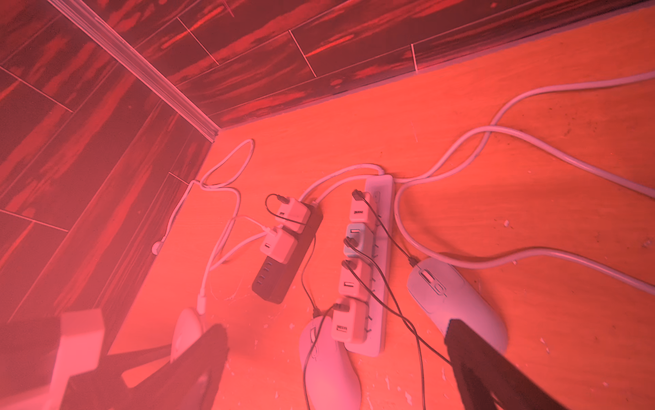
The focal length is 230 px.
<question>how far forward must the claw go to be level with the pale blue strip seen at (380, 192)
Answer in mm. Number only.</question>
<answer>259</answer>
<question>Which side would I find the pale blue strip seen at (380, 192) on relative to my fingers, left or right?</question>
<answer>right</answer>
